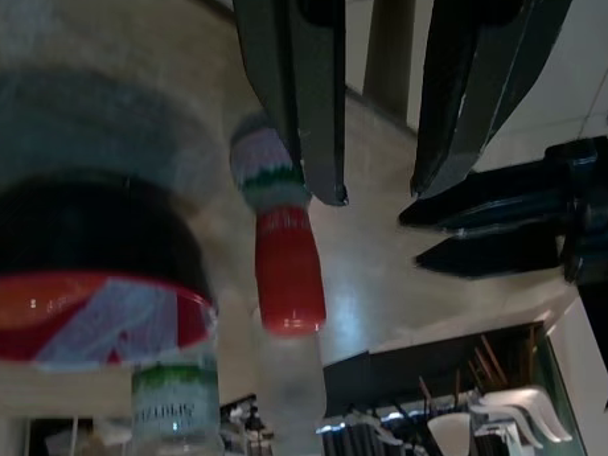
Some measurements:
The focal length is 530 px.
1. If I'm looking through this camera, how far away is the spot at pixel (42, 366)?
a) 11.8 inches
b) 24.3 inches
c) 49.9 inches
a
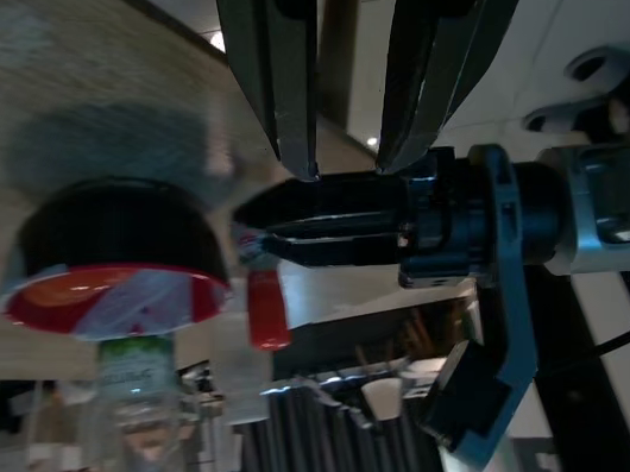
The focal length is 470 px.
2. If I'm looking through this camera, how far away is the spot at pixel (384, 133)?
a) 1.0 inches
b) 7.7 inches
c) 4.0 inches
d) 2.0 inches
c
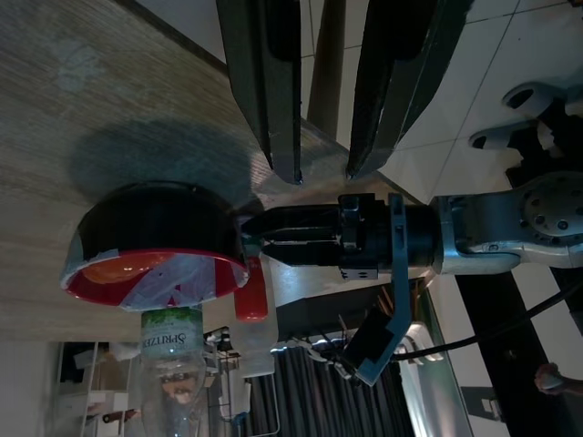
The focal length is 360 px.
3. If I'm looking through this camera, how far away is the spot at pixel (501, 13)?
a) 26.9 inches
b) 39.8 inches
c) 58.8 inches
b
